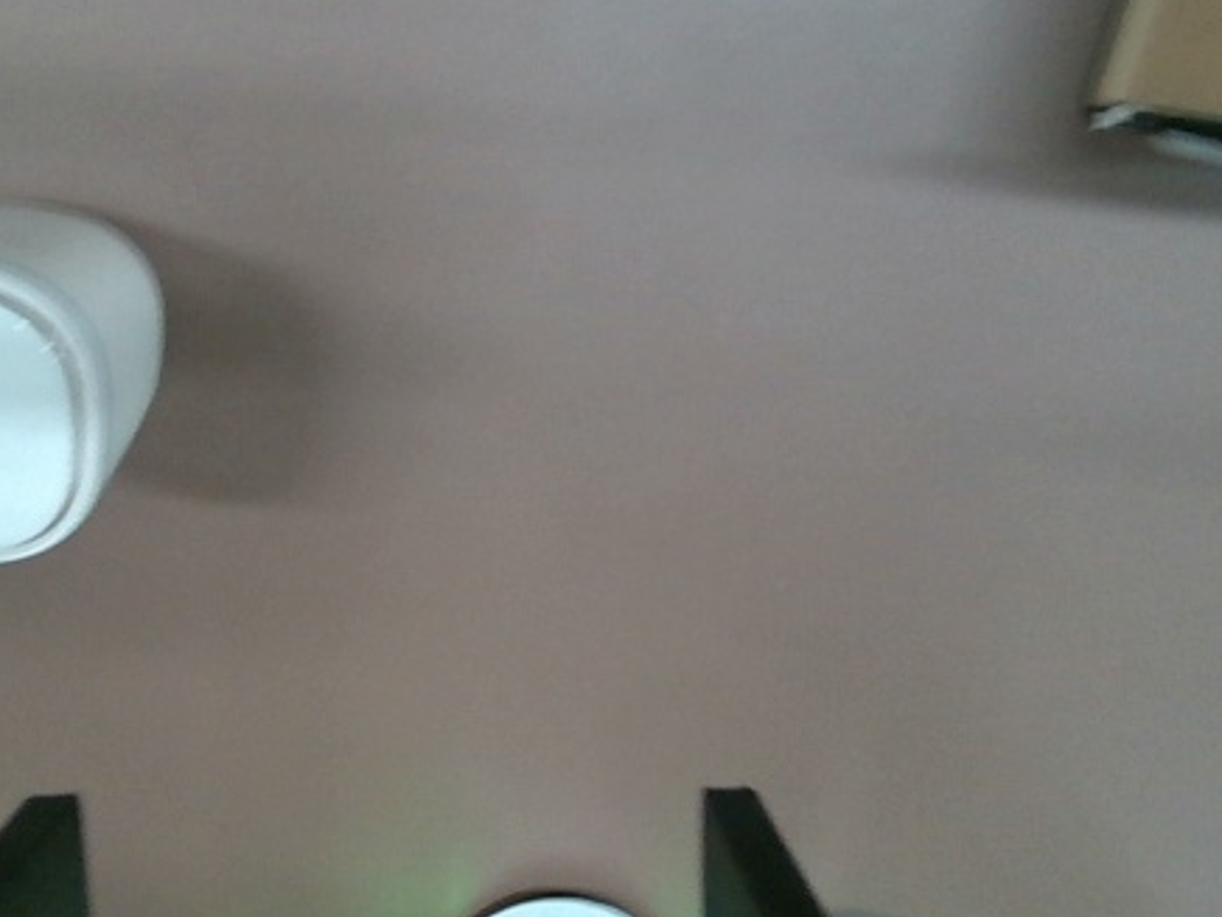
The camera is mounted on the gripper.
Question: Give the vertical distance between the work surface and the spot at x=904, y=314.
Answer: 0 millimetres

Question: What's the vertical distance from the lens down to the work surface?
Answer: 535 millimetres

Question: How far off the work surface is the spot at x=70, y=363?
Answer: 136 millimetres

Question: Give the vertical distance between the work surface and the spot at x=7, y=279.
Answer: 131 millimetres

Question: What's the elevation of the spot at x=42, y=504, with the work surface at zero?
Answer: 138 millimetres

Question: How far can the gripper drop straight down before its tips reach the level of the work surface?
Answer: 413 millimetres

